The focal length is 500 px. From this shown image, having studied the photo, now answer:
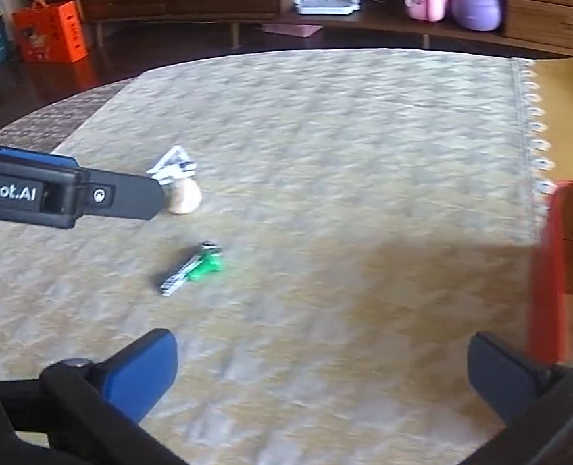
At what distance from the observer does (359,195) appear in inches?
16.44

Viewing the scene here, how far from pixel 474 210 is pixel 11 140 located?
1.939 ft

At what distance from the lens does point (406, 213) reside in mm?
391

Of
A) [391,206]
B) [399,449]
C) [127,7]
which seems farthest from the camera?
[127,7]

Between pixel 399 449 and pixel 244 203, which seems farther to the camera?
pixel 244 203

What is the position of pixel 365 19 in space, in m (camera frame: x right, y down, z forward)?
(0.281, -0.785, 1.721)

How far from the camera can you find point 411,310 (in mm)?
319

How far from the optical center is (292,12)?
1.84 meters

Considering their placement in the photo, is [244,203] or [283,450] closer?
[283,450]

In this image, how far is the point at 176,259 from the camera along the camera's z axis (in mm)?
386

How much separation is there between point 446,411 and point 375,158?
0.26 m

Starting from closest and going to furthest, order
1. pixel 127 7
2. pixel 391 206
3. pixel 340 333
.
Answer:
pixel 340 333, pixel 391 206, pixel 127 7

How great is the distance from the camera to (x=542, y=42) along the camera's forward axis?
141.5cm

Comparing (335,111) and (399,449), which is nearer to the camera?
(399,449)

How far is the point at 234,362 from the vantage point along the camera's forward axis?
1.006 ft

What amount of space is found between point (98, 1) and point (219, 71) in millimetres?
1937

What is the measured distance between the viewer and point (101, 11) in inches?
86.41

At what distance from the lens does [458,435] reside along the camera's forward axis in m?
0.25

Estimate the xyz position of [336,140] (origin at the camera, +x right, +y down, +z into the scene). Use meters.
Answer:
(0.049, -0.091, 0.488)

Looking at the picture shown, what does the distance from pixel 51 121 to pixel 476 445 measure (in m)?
0.64

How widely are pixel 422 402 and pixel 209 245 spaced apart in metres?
0.19

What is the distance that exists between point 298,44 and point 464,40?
70.7 centimetres

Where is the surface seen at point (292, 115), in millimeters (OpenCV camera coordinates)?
(5, -126, 533)
